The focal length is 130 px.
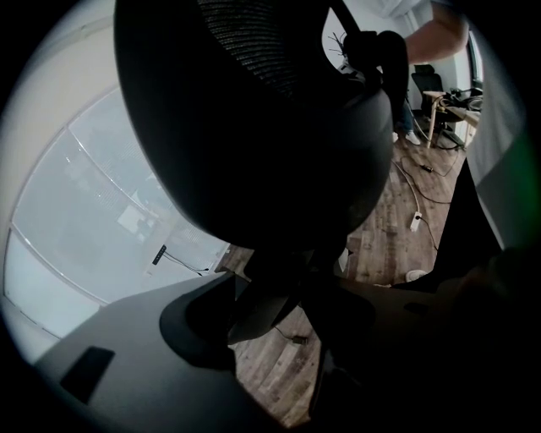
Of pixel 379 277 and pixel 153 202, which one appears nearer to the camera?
pixel 379 277

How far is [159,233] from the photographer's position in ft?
3.430

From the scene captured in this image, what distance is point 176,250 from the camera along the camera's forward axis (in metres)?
1.165

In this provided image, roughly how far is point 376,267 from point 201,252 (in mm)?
1741

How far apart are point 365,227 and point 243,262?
1317mm

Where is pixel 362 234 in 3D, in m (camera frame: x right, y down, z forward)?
(0.796, 0.174, 0.959)

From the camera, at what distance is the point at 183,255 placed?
4.009ft

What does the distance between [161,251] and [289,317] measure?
1.050 meters

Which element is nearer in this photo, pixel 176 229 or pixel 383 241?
pixel 383 241

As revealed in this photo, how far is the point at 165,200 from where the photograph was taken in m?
1.091

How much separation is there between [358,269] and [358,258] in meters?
0.090

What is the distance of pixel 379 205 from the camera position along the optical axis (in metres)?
1.006

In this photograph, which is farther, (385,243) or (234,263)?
(234,263)

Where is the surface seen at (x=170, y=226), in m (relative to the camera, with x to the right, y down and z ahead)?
(-1.035, 0.120, 1.122)

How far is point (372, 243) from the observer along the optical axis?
2.861ft

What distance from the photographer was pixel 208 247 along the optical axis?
1458mm

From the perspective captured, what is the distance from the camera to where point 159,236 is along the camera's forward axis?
1.046m

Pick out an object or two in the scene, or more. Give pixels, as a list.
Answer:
- mesh backrest [254,38]
